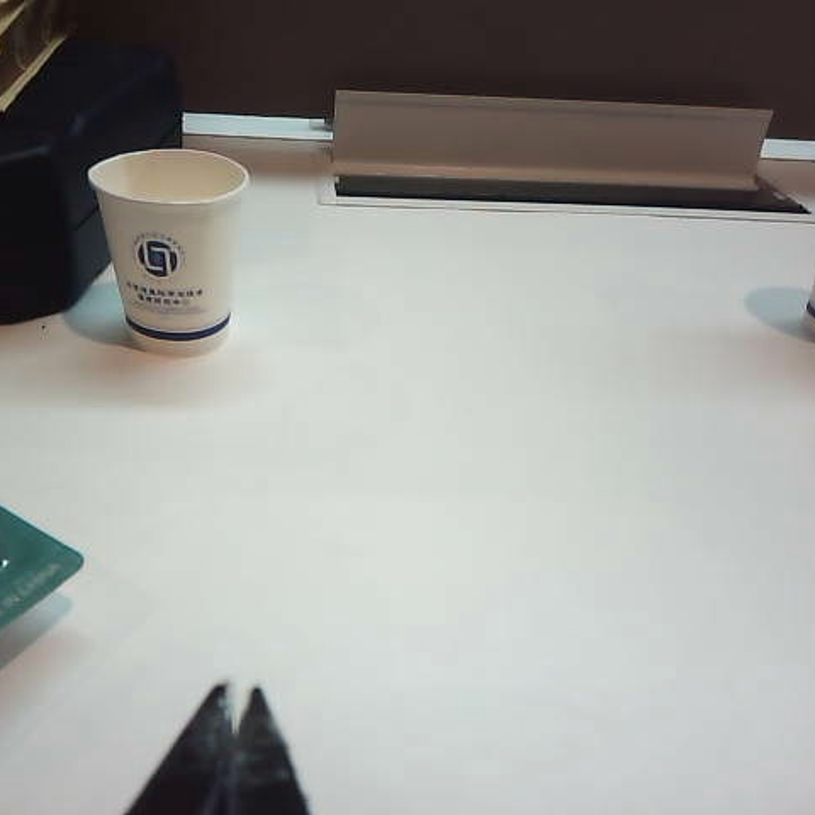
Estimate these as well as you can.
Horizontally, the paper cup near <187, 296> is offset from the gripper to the left.
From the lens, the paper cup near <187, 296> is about 0.371 m away.
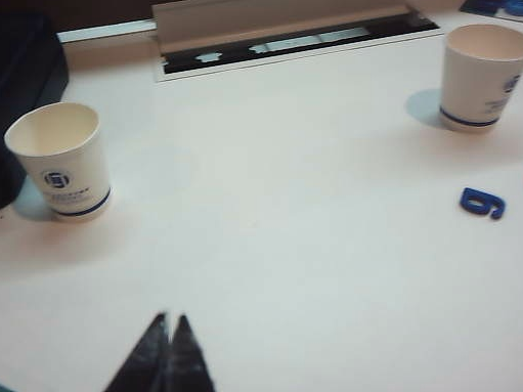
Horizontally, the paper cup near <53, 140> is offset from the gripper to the left.
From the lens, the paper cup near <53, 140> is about 0.400 m away.
